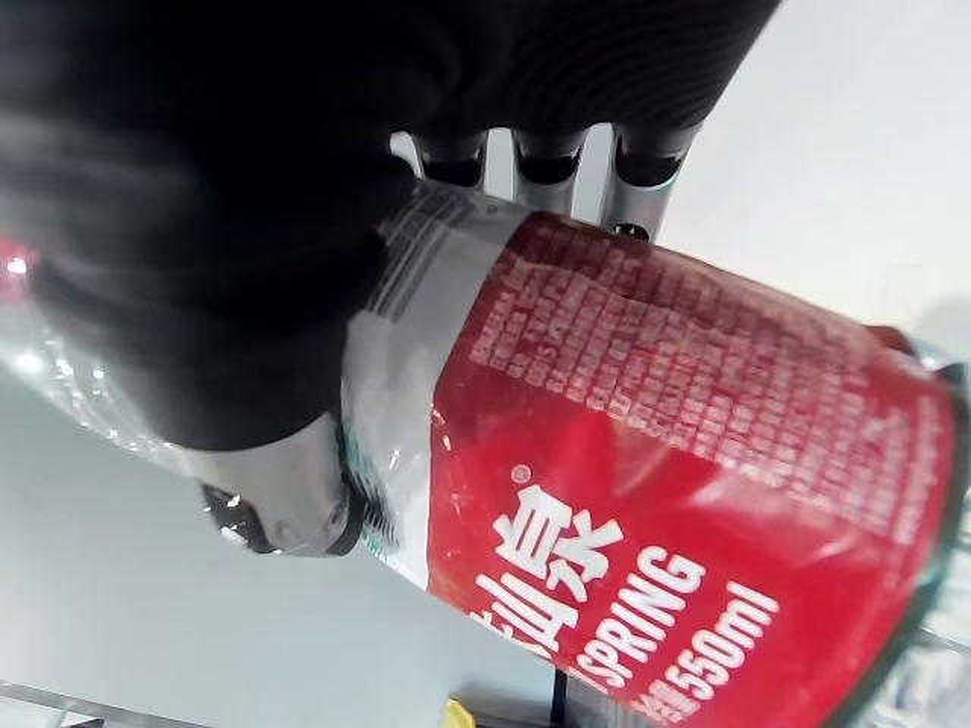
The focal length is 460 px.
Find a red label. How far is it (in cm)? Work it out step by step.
Pixel: (692, 470)
Endpoints: (437, 386), (912, 589)
Apparent size = √((912 − 437)² + (589 − 386)²) = 517 px
True size ≈ 7.1 cm
Depth = focal length × true size ÷ apparent size = 460 × 7.1 ÷ 517 = 6.3 cm
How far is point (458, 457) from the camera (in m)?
0.073
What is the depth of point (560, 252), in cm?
7.6
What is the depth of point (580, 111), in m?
0.063
